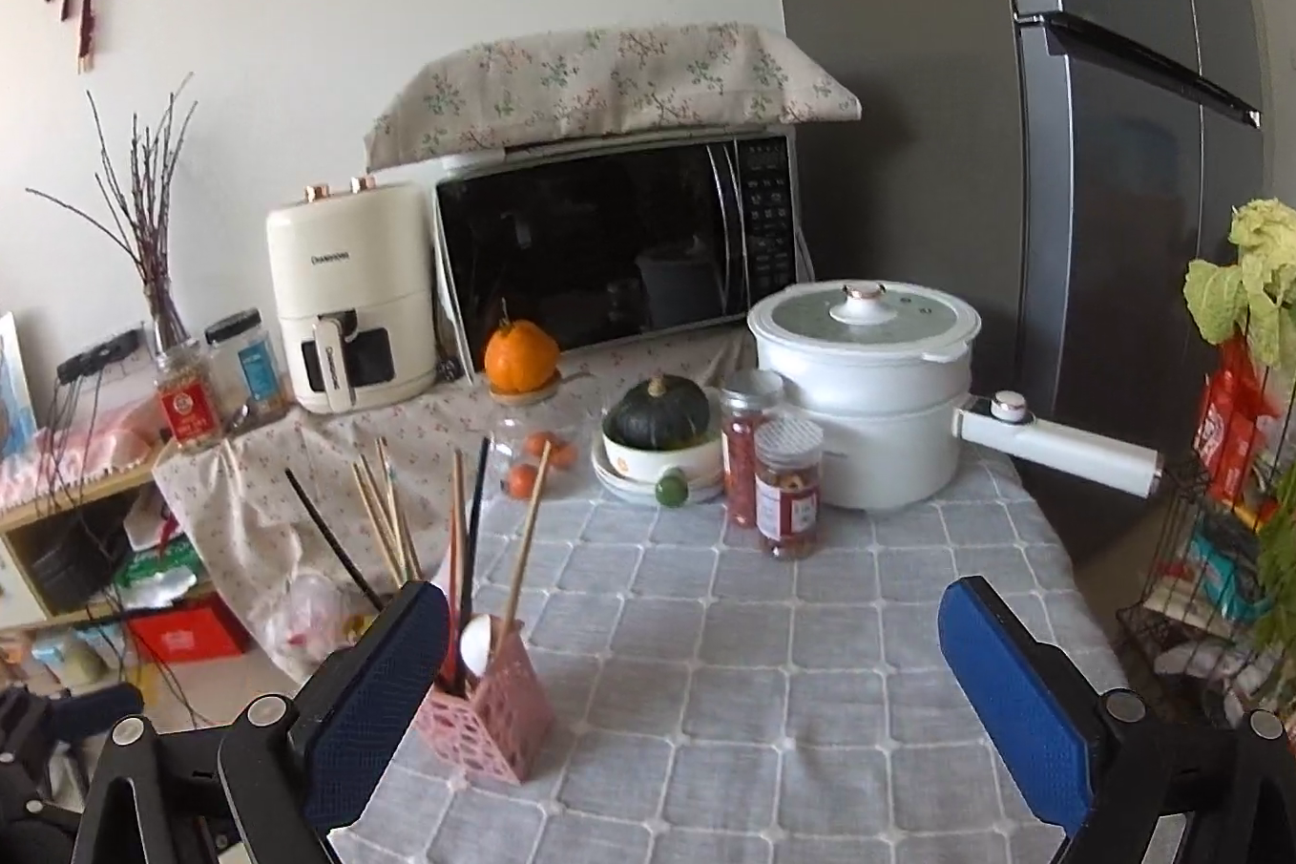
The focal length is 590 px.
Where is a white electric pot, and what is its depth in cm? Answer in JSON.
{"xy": [886, 387], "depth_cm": 48.1}
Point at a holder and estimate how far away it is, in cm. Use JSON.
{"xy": [493, 731], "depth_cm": 30.0}
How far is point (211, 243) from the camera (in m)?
0.708
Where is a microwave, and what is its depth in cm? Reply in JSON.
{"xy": [595, 241], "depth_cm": 66.5}
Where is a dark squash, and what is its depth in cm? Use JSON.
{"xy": [663, 412], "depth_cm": 59.0}
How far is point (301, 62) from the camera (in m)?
0.661
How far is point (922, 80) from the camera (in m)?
0.646
